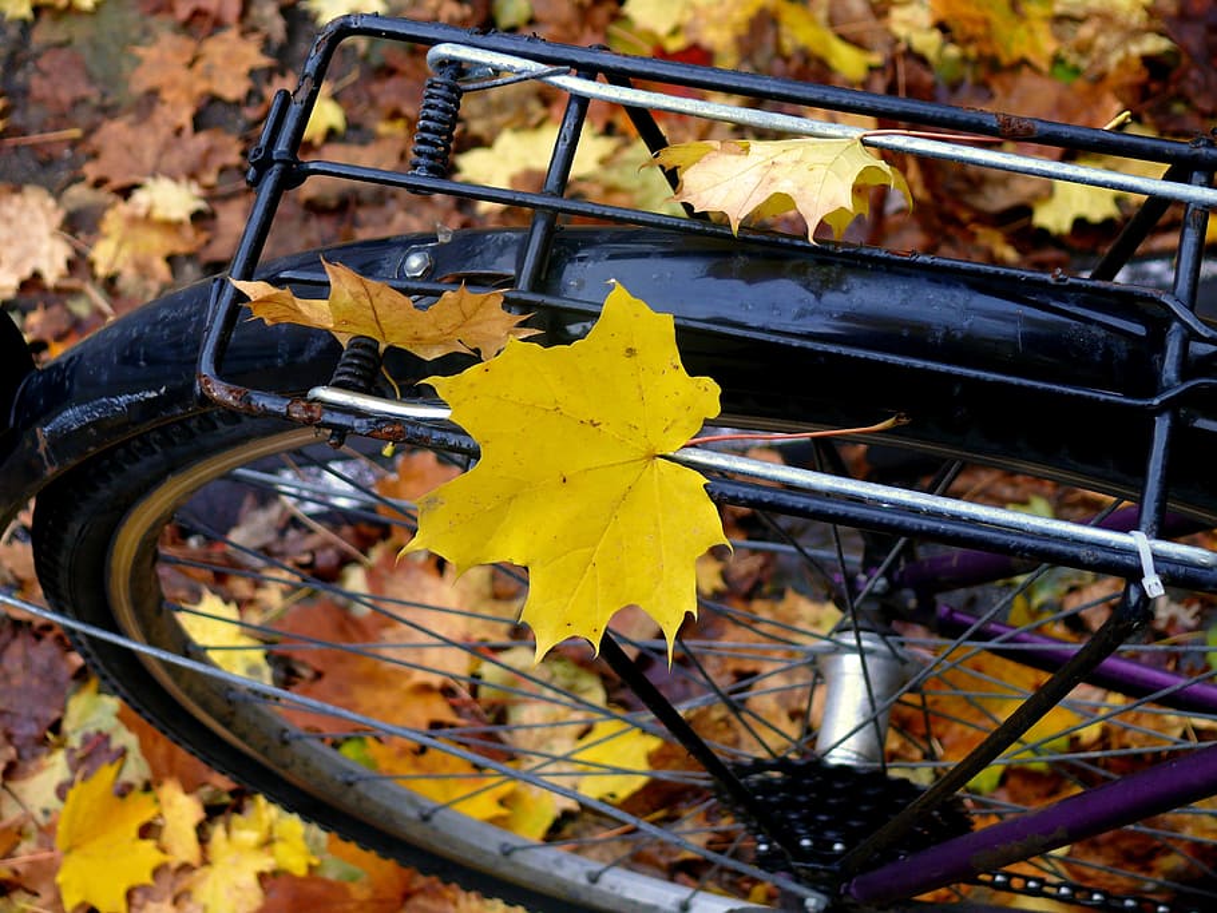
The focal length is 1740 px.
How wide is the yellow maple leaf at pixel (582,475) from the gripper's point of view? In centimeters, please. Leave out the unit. 12.8
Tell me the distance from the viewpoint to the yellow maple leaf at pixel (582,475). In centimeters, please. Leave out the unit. 64.4
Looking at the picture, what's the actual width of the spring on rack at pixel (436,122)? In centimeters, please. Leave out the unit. 1.5
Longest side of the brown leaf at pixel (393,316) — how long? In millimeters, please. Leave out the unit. 119
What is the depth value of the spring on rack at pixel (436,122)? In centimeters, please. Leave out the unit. 68.5
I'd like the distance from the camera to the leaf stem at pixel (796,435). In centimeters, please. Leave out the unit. 66.6
